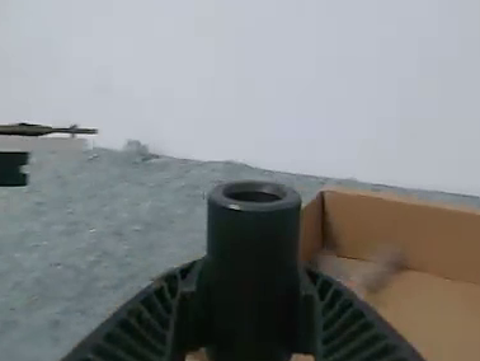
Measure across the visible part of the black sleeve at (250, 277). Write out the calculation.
True size ≈ 2.1 cm
Opposite edges: (198, 280), (300, 276)
Apparent size = √((300 − 198)² + (280 − 276)²) = 102 px
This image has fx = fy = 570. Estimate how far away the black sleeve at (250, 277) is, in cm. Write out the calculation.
Distance = focal length × true size / apparent size = 570 × 2.1 / 102 = 11.7 cm
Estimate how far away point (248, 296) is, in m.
0.109
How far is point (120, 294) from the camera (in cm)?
31.0
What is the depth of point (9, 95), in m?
0.603
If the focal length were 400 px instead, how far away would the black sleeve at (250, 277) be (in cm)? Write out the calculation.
Distance = focal length × true size / apparent size = 400 × 2.1 / 102 = 8.2 cm
